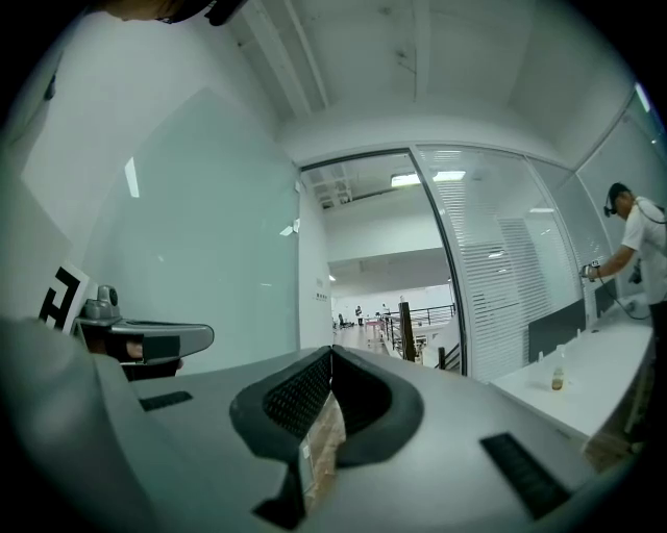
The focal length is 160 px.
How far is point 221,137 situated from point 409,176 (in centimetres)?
214.0

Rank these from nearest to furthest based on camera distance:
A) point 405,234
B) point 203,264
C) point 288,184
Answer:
point 203,264, point 288,184, point 405,234

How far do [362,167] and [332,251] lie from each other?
5.005ft

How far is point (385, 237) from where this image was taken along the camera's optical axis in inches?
104.66

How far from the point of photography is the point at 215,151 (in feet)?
2.027

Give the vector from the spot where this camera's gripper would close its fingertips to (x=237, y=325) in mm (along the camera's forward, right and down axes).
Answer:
(571, -463, 228)

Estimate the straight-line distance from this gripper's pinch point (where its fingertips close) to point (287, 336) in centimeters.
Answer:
82.5

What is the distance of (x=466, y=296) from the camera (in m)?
0.645

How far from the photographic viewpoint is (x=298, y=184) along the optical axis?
1092 millimetres

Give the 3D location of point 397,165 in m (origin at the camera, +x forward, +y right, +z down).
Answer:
(2.150, 1.027, -1.647)

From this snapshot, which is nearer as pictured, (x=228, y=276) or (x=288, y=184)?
(x=228, y=276)

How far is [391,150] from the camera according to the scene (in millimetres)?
987

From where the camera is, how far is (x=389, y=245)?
2.613 meters

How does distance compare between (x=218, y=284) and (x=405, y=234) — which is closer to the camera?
(x=218, y=284)

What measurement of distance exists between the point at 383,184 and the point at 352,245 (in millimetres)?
1255

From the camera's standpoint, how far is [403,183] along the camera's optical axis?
2003 millimetres

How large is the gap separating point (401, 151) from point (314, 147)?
73.0 cm

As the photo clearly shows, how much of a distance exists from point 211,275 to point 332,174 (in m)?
2.404

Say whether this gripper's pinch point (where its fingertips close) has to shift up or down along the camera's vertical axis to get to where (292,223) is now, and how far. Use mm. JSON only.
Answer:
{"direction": "up", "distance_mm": 348}

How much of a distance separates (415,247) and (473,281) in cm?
198.0

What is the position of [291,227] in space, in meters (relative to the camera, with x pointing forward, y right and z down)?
(0.989, -0.272, -0.264)

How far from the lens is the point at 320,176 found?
2391 mm

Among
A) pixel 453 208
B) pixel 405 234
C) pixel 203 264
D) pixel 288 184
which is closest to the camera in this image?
pixel 203 264

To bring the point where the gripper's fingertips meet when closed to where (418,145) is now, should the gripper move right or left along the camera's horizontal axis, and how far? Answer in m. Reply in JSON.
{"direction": "right", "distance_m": 0.658}

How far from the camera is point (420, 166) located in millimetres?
894

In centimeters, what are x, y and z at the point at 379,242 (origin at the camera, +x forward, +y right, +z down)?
(267.2, 81.6, -45.5)

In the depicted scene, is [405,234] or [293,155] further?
[405,234]
